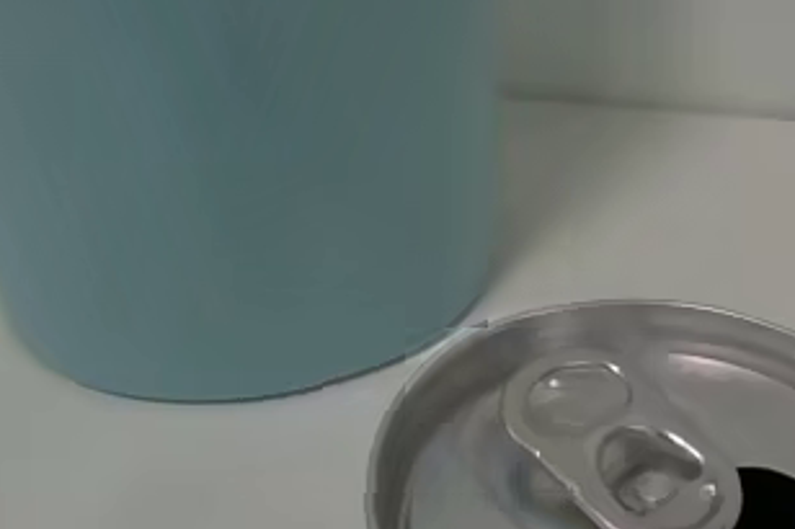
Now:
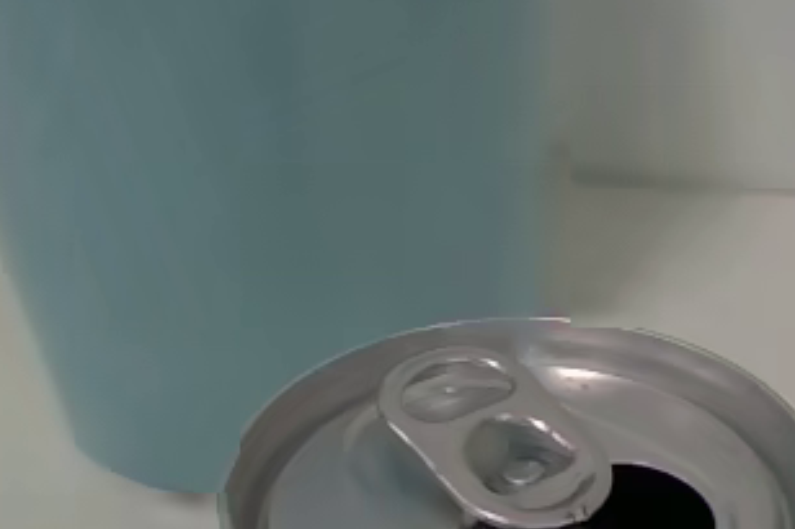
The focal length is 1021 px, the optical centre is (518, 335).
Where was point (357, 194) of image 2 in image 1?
[299, 90]
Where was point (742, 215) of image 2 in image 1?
[699, 145]
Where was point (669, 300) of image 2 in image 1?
[623, 224]
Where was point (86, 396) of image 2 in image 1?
[27, 302]
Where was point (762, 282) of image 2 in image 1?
[717, 208]
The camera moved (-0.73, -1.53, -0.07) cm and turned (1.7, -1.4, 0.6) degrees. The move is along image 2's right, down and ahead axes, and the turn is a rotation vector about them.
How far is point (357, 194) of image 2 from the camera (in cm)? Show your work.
Same point in image 1: (299, 90)
Lens distortion: small
Corrected for the turn = (299, 90) rotated by (-1.7, 1.4, -0.6) degrees = (324, 125)
Shift in y = 125 − 194 = -69 px
Pixels from centre = 125 − 335 = -210 px
Depth = (focal length × move down − pixels from centre × move ahead) ÷ shift = (1021 × (-1.53) − (-210) × (-0.07)) ÷ (-69) = (-1562.13 − 14.7) ÷ (-69) = -1576.83 ÷ (-69) = 22.9 cm
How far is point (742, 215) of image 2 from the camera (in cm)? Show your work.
Same point in image 1: (699, 145)
Lens distortion: small
Corrected for the turn = (699, 145) rotated by (-1.7, 1.4, -0.6) degrees = (722, 173)
Shift in y = 173 − 215 = -42 px
Pixels from centre = 173 − 335 = -162 px
Depth = (focal length × move down − pixels from centre × move ahead) ÷ shift = (1021 × (-1.53) − (-162) × (-0.07)) ÷ (-42) = (-1562.13 − 11.34) ÷ (-42) = -1573.47 ÷ (-42) = 37.5 cm
